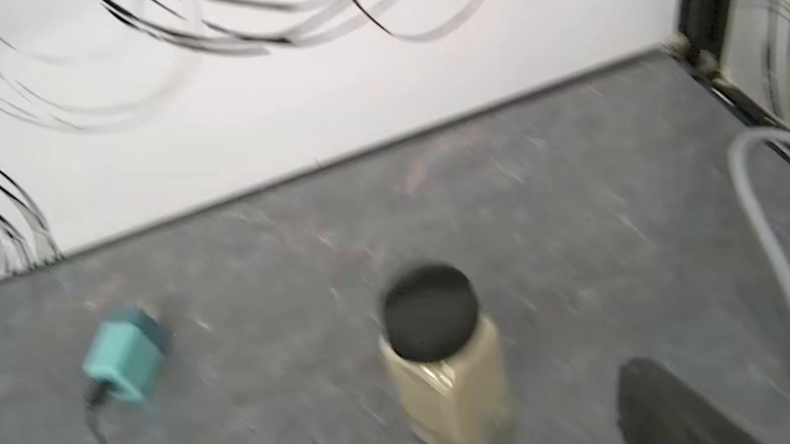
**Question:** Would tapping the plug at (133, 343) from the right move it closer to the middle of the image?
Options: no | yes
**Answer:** no

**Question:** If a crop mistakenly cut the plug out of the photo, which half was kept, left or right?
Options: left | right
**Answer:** right

